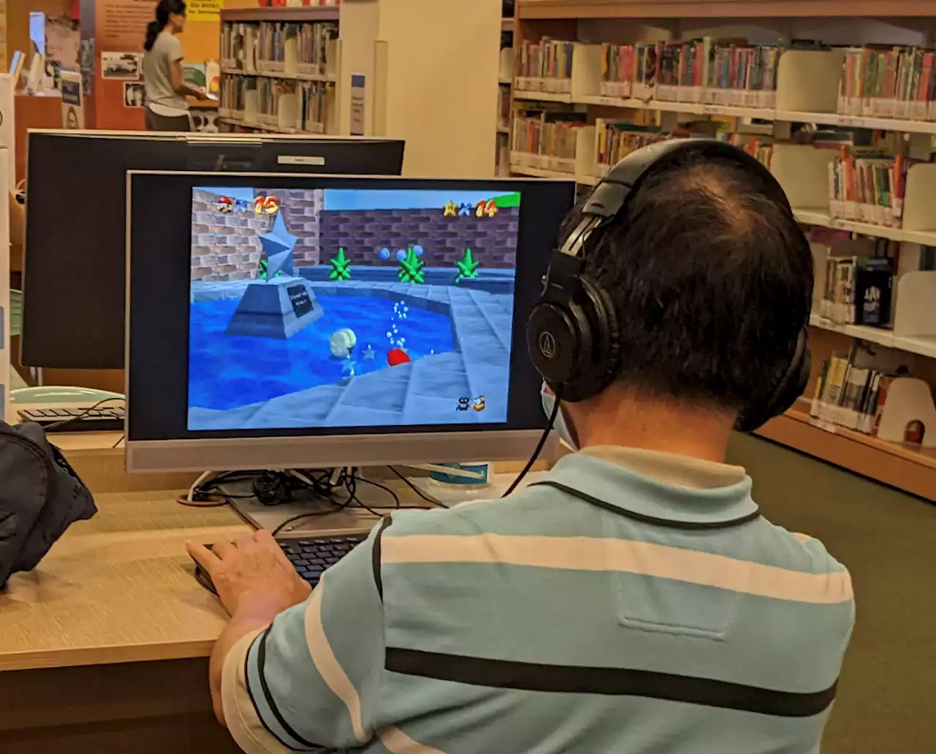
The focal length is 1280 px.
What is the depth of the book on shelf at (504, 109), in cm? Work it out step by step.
Edges: (505, 85), (502, 128)
Actual size: about 22.9 cm
Size in pixels = sqrt((505 - 502)^2 + (128 - 85)^2) = 43 px
Distance = focal length * actual size / size in pixels = 1280 * 22.9 / 43 = 681.7 cm
